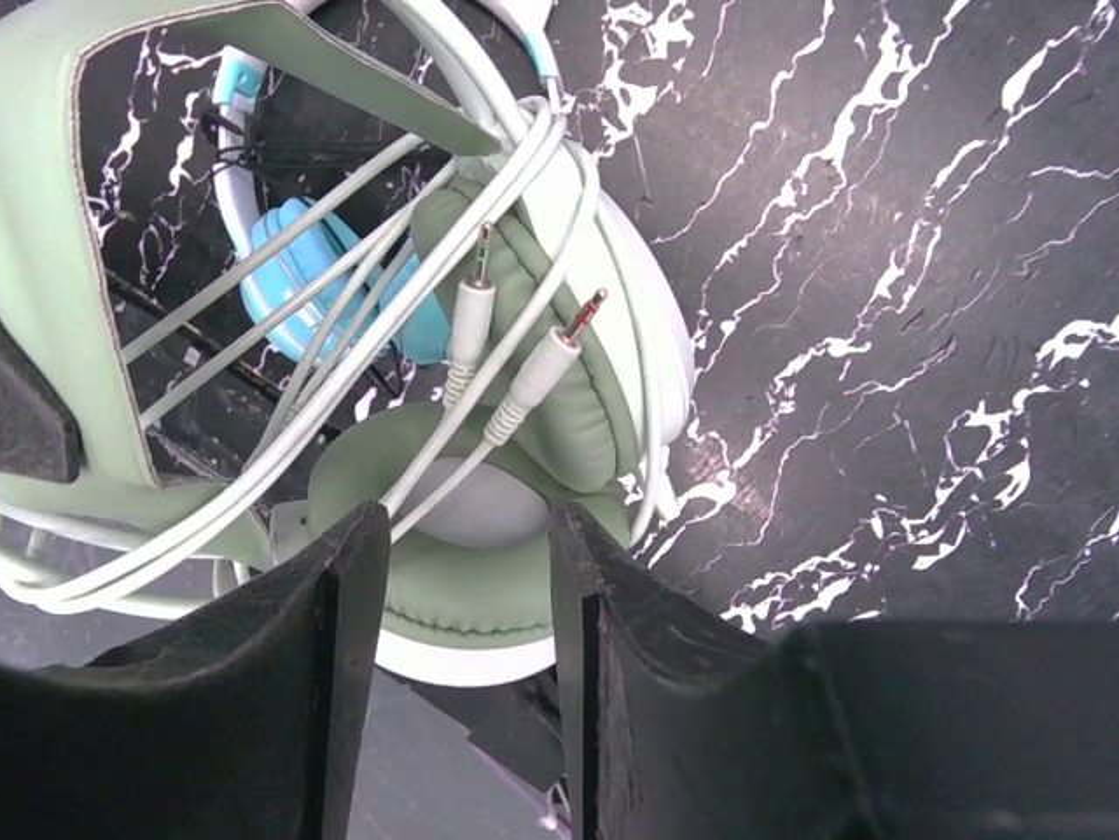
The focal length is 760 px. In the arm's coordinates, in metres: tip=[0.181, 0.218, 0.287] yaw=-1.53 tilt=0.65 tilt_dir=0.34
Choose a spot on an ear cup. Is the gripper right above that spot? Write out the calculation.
Ear cup: pixel (464, 594)
Spot straight below the gripper: (521, 437)
Gap right in the picture ≈ -0.013 m
Gap up in the picture ≈ -0.042 m
Picture right, in the arm's axes = (cos(yaw), sin(yaw)) = (cos(-1.53), sin(-1.53)) = (0.041, -0.999)
Picture up, in the arm's axes = (-sin(yaw), cos(yaw)) = (0.999, 0.041)
Move = gap right * picture right + gap up * picture up = -0.013 * (0.041, -0.999) + (-0.042) * (0.999, 0.041) = (-0.042, 0.011) m
Goal = tip + move = (0.181, 0.218) + (-0.042, 0.011) = (0.139, 0.229) m
Distance to move = sqrt((-0.042)^2 + 0.011^2) = 0.043 m
Lined up (within 0.02 m)? 0.043 >= 0.02, so no
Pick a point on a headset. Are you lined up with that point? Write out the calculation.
Headset: pixel (511, 245)
Spot straight below the gripper: (521, 437)
Gap right in the picture ≈ 0.001 m
Gap up in the picture ≈ 0.051 m
Picture right, in the arm's axes = (cos(yaw), sin(yaw)) = (cos(-1.53), sin(-1.53)) = (0.041, -0.999)
Picture up, in the arm's axes = (-sin(yaw), cos(yaw)) = (0.999, 0.041)
Move = gap right * picture right + gap up * picture up = 0.001 * (0.041, -0.999) + 0.051 * (0.999, 0.041) = (0.051, 0.001) m
Goal = tip + move = (0.181, 0.218) + (0.051, 0.001) = (0.232, 0.219) m
Distance to move = sqrt(0.051^2 + 0.001^2) = 0.051 m
Lined up (within 0.02 m)? 0.051 >= 0.02, so no
